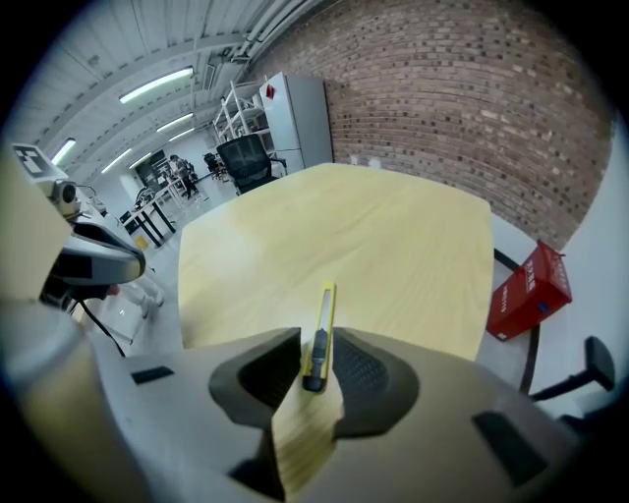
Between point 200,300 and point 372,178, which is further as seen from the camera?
point 372,178

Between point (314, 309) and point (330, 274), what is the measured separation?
4.4cm

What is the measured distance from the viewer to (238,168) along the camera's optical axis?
1.27 metres

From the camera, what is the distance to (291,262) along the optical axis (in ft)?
0.60

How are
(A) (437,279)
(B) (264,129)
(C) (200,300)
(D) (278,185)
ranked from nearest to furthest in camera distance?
(A) (437,279)
(C) (200,300)
(D) (278,185)
(B) (264,129)

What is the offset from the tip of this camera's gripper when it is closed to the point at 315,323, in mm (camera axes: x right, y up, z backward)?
(6, -8, -18)

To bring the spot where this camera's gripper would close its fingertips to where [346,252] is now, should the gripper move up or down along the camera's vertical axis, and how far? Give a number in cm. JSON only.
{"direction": "up", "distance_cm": 5.6}

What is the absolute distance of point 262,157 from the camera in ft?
4.49

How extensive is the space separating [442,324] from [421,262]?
2.90 inches

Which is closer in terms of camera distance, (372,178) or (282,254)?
(282,254)

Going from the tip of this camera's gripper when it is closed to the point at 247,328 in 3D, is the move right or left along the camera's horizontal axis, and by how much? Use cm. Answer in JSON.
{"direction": "left", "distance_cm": 6.1}

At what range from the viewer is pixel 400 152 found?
3.719 ft

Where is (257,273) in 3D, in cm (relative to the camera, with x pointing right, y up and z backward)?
(-7.6, -2.3, -17.9)

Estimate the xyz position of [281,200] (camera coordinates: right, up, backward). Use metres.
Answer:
(-0.083, 0.127, -0.331)

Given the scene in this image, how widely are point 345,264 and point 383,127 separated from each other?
1639mm

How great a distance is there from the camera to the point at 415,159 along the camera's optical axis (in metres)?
1.07

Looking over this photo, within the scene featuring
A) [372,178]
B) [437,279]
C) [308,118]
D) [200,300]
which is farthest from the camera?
[308,118]

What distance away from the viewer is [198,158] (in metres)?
4.05

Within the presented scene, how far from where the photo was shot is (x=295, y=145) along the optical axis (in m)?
1.36

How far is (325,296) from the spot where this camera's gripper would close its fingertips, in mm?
41

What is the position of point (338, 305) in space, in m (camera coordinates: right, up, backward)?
(0.020, -0.047, -0.135)

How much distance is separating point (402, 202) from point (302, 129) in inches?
62.91

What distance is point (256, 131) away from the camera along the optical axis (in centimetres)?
203.6

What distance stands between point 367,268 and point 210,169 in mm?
6402

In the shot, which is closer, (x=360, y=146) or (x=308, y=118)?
(x=308, y=118)

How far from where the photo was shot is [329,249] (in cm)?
19.0

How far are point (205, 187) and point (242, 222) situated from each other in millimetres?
5623
